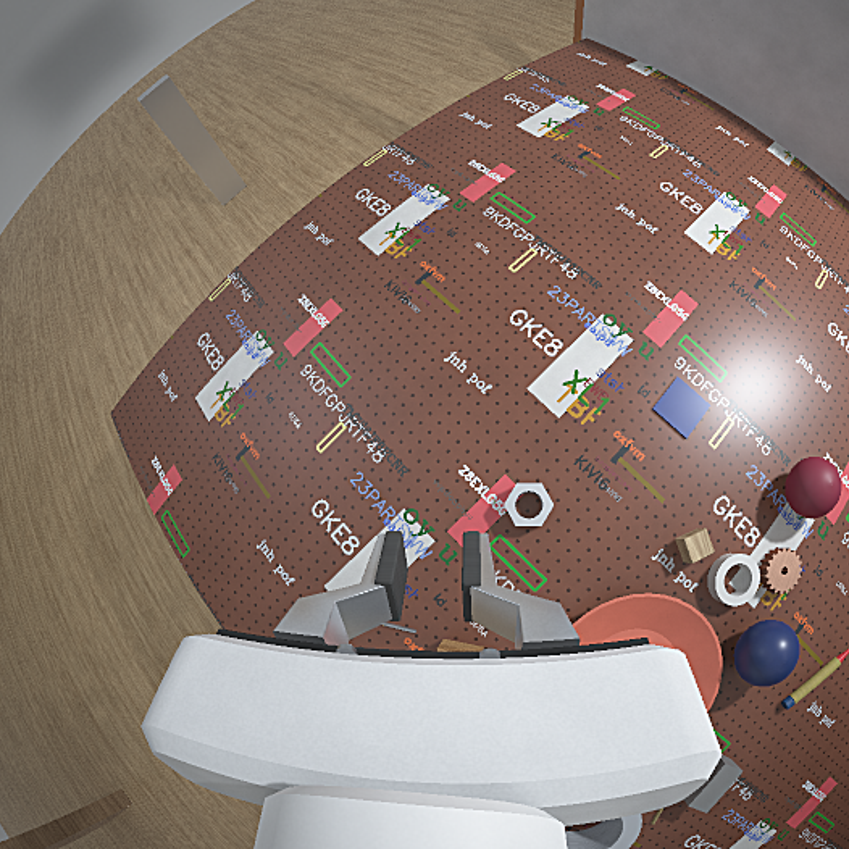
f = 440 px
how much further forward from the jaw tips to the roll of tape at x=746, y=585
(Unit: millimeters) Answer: approx. 129mm
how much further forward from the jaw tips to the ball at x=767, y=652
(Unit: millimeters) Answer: approx. 54mm
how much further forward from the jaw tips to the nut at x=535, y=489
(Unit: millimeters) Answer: approx. 206mm
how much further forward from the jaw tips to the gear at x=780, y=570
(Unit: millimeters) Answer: approx. 127mm
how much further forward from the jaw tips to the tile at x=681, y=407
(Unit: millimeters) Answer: approx. 257mm
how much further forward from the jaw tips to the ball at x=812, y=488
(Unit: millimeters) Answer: approx. 147mm
